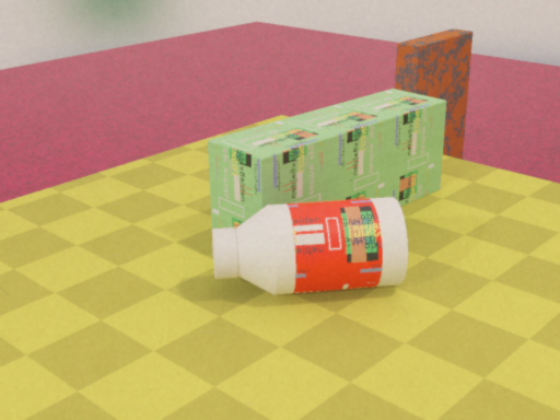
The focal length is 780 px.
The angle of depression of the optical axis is 23°.
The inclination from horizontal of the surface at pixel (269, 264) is 84°.
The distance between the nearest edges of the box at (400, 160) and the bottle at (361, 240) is 0.5 centimeters.
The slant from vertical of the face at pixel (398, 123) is 1°.
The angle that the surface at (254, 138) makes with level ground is 0°.
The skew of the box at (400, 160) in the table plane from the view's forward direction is 47°.
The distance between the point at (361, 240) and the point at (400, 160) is 14.9 centimeters.
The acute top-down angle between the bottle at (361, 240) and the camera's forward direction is 82°.
